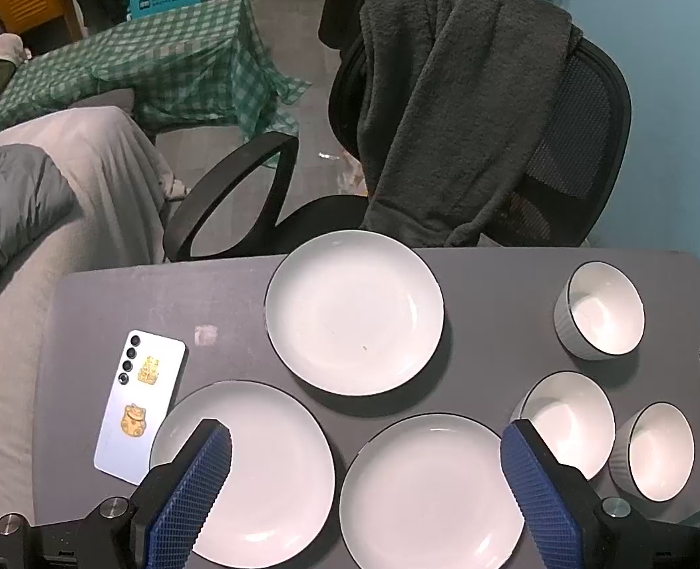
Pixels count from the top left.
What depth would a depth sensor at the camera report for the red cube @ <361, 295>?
not found
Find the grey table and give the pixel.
<234, 291>
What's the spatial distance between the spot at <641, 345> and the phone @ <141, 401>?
roughly 571 mm
